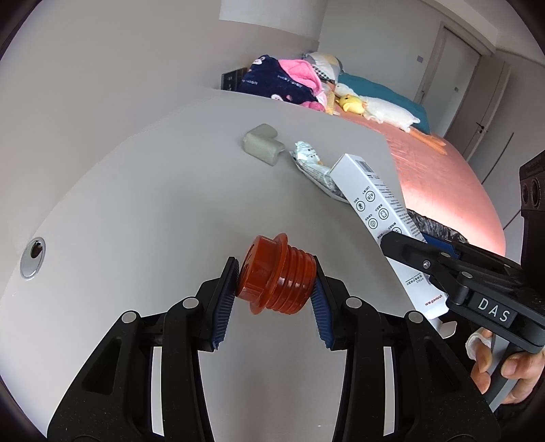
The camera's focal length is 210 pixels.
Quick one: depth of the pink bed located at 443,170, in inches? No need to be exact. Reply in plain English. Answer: In this image, the depth of the pink bed located at 443,170 is roughly 43 inches.
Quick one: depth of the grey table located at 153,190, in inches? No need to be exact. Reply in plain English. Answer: In this image, the depth of the grey table located at 153,190 is roughly 9 inches.
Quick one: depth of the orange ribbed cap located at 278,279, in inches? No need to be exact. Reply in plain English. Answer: In this image, the depth of the orange ribbed cap located at 278,279 is roughly 3 inches.
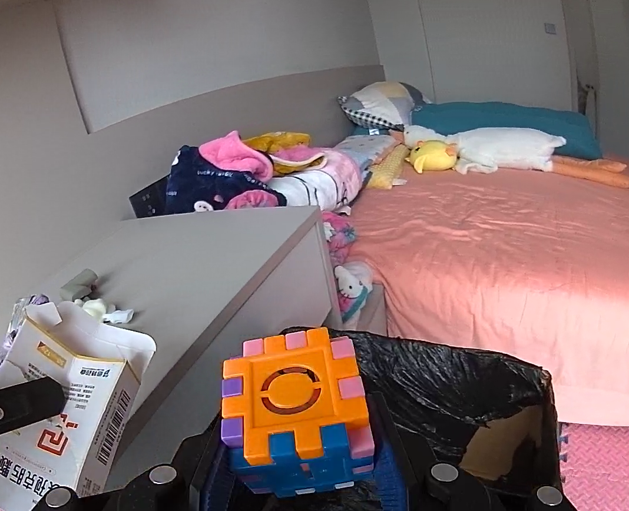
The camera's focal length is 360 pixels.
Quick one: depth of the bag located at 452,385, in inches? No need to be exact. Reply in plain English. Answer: In this image, the depth of the bag located at 452,385 is roughly 13 inches.
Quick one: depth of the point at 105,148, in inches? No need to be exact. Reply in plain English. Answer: In this image, the depth of the point at 105,148 is roughly 27 inches.
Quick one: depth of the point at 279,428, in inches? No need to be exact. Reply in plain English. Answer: In this image, the depth of the point at 279,428 is roughly 3 inches.
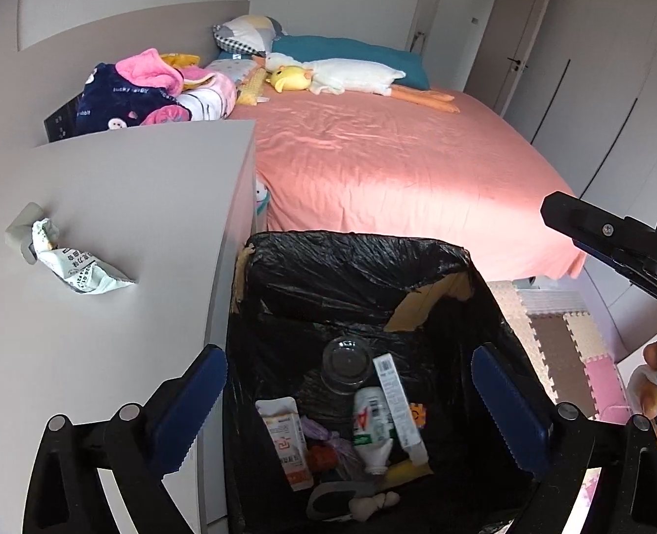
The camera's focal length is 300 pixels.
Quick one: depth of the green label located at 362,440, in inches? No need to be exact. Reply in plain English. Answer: In this image, the depth of the green label located at 362,440 is roughly 15 inches.
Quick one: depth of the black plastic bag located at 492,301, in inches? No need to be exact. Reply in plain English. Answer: In this image, the depth of the black plastic bag located at 492,301 is roughly 14 inches.
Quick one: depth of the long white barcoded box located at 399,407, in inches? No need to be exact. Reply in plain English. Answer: In this image, the depth of the long white barcoded box located at 399,407 is roughly 15 inches.
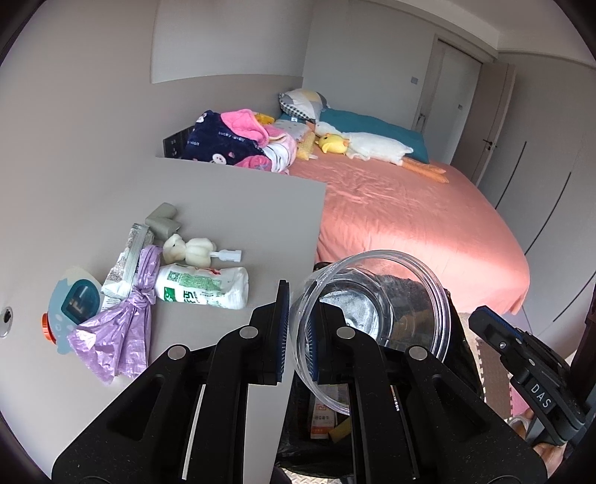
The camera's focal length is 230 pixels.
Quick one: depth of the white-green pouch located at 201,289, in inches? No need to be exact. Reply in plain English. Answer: In this image, the depth of the white-green pouch located at 201,289 is roughly 9 inches.
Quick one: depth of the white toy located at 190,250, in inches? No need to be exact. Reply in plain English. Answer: In this image, the depth of the white toy located at 190,250 is roughly 11 inches.
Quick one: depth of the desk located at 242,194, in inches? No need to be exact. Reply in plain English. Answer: In this image, the depth of the desk located at 242,194 is roughly 17 inches.
